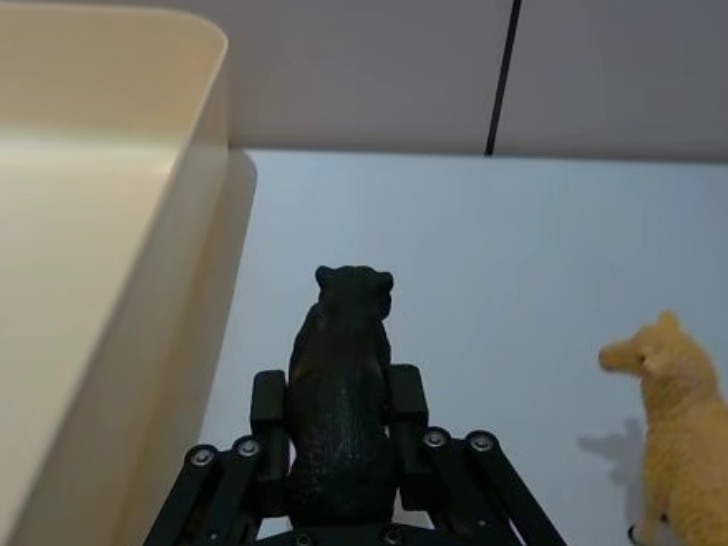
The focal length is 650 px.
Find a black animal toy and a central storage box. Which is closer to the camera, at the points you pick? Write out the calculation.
Black animal toy: at (349, 327), depth ≈ 16.7 cm
Central storage box: at (150, 336), depth ≈ 21.4 cm
Compare the depths: 16.7 < 21.4
Answer: black animal toy
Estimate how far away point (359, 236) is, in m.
0.332
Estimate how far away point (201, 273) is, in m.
0.297
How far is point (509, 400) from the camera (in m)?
0.257
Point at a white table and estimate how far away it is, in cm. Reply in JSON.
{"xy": [523, 271], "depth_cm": 32.0}
